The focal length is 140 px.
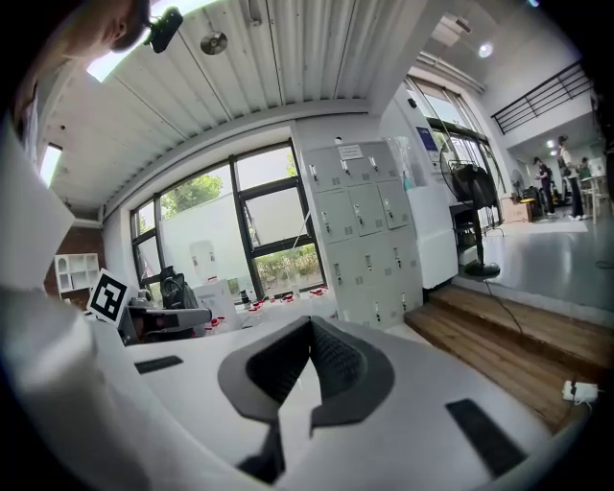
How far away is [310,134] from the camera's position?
1620 millimetres

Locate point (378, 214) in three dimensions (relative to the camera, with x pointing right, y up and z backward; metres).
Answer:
(0.603, 0.295, -1.213)

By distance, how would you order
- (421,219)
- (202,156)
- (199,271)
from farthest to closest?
(202,156) → (199,271) → (421,219)

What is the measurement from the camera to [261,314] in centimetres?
143.3

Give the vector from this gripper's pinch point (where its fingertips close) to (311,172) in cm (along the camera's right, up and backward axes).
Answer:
(0.9, 71.6, -108.6)

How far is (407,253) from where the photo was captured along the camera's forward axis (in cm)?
122.9

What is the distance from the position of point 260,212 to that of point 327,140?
132.2cm

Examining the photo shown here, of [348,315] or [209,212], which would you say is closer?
[348,315]

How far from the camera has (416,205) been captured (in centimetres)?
117.1

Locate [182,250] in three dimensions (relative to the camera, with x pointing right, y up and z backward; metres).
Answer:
(-2.077, -0.058, -1.892)

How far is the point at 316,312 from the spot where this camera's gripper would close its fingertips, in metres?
1.44

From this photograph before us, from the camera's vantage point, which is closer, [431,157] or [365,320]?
[365,320]

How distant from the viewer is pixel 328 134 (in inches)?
63.97

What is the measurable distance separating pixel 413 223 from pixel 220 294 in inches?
83.86

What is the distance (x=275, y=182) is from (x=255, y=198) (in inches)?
14.39

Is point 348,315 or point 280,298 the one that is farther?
point 280,298

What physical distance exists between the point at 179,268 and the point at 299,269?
6.593 feet

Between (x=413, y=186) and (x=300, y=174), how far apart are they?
137.7 centimetres

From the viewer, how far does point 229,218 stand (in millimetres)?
1881

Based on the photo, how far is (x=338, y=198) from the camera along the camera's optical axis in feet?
3.94

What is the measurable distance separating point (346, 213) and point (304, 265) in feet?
3.32

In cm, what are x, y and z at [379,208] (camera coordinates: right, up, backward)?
(61.5, 34.9, -121.2)

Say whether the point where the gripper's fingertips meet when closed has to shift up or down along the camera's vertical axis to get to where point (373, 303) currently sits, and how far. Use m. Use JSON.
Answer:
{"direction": "down", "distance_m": 0.468}

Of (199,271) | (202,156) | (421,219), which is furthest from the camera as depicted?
(202,156)

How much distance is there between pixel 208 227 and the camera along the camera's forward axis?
1.89m

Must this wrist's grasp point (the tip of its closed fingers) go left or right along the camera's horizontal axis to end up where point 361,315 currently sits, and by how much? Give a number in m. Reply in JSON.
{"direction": "right", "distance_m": 0.469}

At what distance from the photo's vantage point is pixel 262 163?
192.1cm
